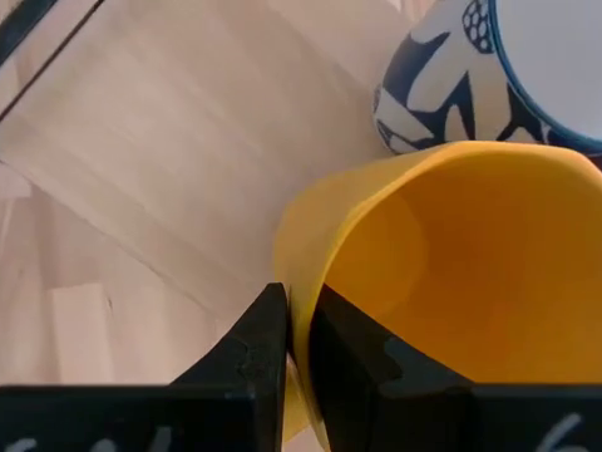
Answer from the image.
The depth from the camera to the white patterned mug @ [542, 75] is 13.2 centimeters.
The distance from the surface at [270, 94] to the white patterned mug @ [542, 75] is 12.9 centimeters.
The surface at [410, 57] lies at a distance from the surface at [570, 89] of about 6.4 centimeters.
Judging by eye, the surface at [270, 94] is 22.0 centimeters from the camera.
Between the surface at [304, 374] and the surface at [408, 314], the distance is 9.8 centimeters.
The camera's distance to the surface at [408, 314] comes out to 17.6 centimeters.
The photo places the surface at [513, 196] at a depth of 12.0 centimeters.
